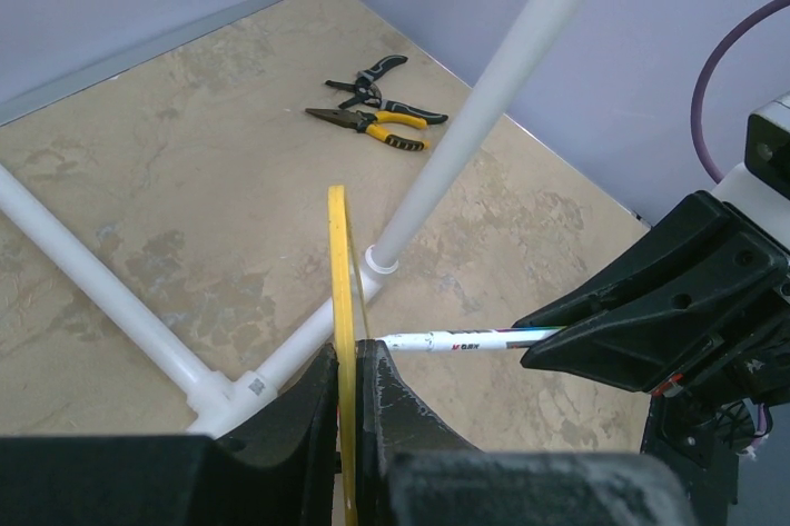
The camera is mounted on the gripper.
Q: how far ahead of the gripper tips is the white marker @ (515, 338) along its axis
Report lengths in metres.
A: Around 0.055 metres to go.
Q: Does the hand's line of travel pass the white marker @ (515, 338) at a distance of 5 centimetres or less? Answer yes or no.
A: no
